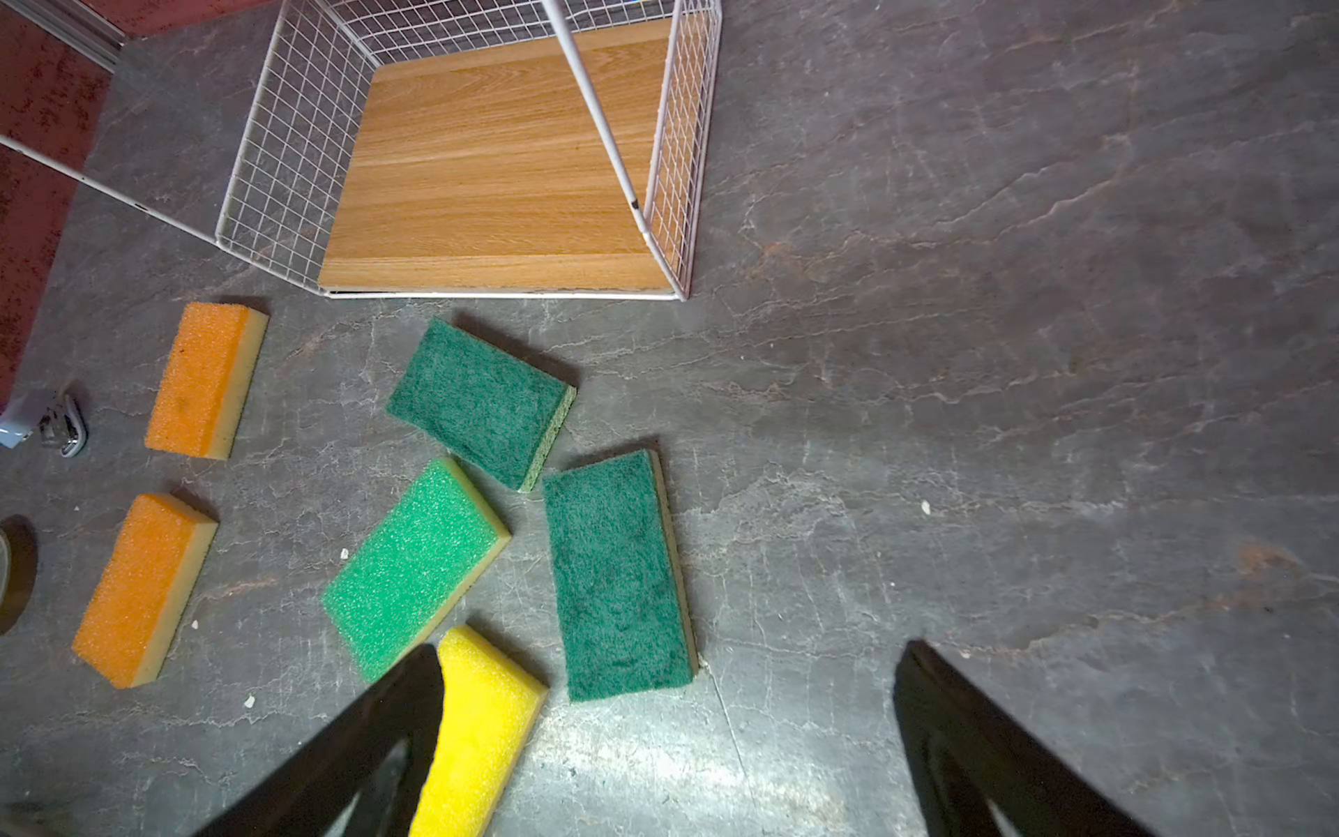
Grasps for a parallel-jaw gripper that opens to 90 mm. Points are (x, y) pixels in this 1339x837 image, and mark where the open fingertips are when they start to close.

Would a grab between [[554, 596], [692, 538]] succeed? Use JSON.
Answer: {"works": true}

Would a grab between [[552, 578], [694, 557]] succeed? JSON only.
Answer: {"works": true}

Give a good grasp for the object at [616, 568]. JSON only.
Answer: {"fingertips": [[551, 584], [696, 553]]}

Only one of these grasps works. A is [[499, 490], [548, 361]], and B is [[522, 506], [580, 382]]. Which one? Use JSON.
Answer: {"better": "A", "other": "off_balance"}

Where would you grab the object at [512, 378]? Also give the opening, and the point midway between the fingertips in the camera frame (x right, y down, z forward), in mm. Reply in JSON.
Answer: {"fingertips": [[481, 476], [542, 359]], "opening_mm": 81, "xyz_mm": [-98, 6, 309]}

